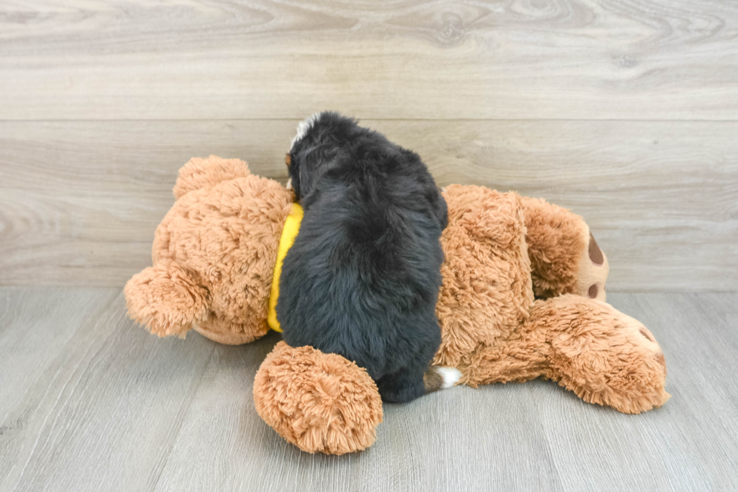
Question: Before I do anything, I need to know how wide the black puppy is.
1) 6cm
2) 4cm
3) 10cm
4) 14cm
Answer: 4

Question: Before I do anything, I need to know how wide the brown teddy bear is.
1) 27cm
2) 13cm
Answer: 1

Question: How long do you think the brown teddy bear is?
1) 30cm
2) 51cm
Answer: 2

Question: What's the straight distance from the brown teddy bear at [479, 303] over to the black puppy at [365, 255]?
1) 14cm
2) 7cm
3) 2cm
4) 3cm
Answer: 1

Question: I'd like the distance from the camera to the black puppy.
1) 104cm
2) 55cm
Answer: 2

